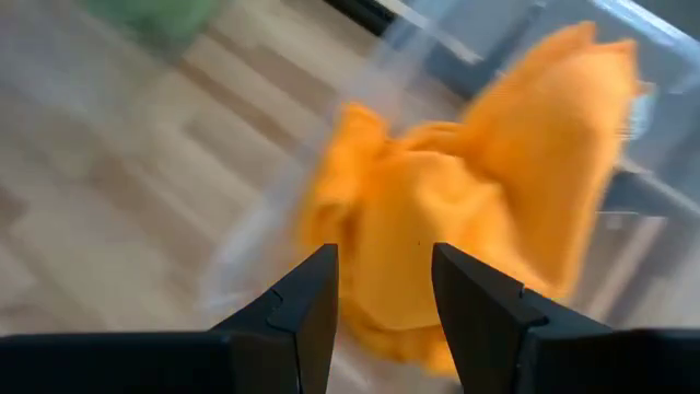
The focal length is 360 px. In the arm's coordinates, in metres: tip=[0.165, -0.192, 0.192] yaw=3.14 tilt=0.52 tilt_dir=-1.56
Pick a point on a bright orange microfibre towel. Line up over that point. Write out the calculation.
Bright orange microfibre towel: at (487, 184)
Spot straight below the gripper: (378, 257)
Error right in the picture: about 0.054 m
Error up in the picture: about 0.036 m
Picture right, in the arm's axes = (cos(yaw), sin(yaw)) = (cos(3.14), sin(3.14)) = (-1.000, 0.002)
Picture up, in the arm's axes = (-sin(yaw), cos(yaw)) = (-0.002, -1.000)
Move = error right * picture right + error up * picture up = 0.054 * (-1.000, 0.002) + 0.036 * (-0.002, -1.000) = (-0.054, -0.036) m
New position = tip + move = (0.165, -0.192) + (-0.054, -0.036) = (0.111, -0.228) m
Length of the move = sqrt((-0.054)^2 + (-0.036)^2) = 0.065 m
Lined up before the move (within 0.02 m)? 0.065 >= 0.02, so no
